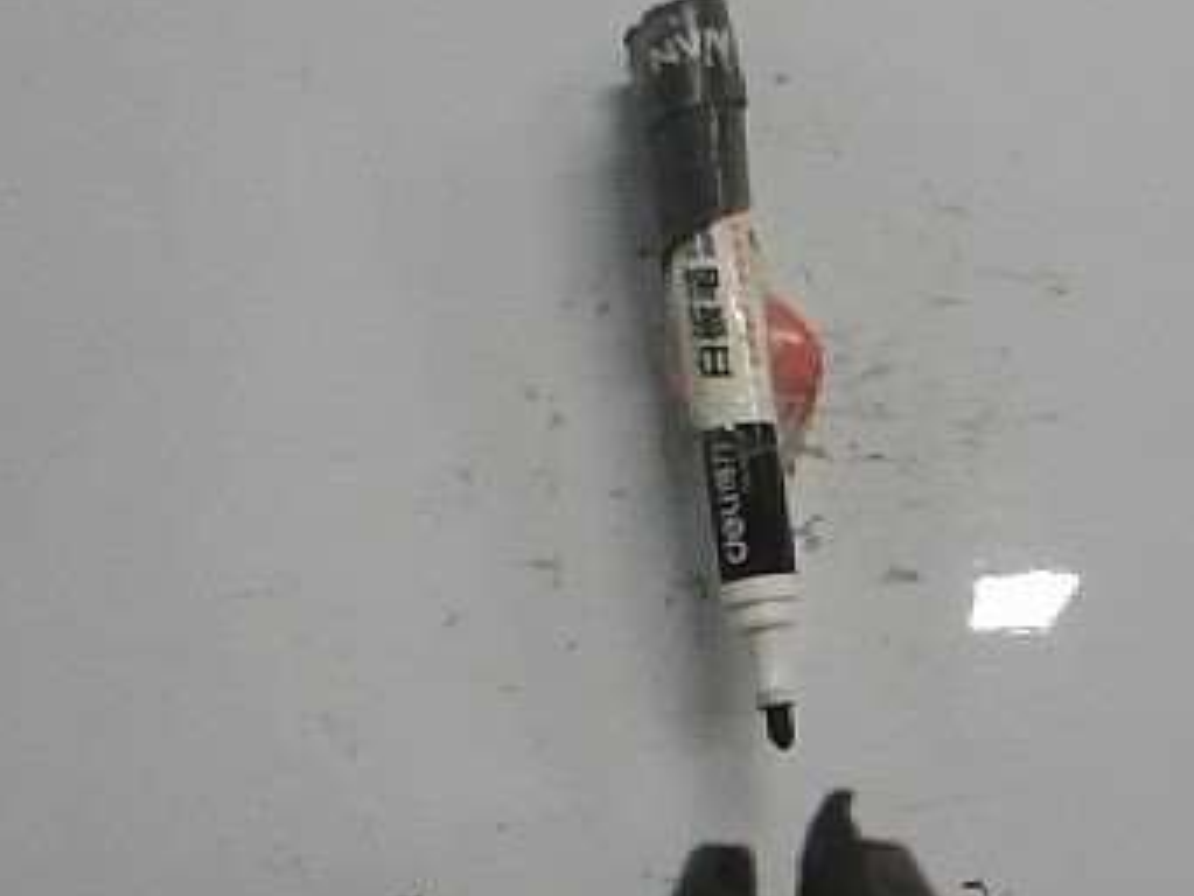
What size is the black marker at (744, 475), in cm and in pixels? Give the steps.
Real span ≈ 13.8 cm
Edge pixels: (676, 1), (783, 746)
Span in the image = sqrt((783 - 676)^2 + (746 - 1)^2) = 753 px
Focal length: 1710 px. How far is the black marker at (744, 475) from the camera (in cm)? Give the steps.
Depth = focal length * real span / span in the image = 1710 * 13.8 / 753 = 31.3 cm
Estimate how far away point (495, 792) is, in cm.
33.1
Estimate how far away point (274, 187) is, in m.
0.34
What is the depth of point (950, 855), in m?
0.34
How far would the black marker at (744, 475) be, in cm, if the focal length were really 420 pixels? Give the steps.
Depth = focal length * real span / span in the image = 420 * 13.8 / 753 = 7.7 cm
